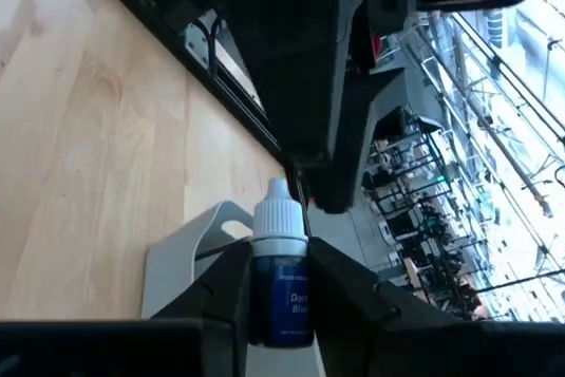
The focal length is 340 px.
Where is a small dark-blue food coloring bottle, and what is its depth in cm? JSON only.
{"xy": [280, 290], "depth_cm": 8.6}
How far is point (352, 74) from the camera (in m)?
0.155
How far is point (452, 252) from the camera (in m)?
3.905
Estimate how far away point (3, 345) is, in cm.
3.6
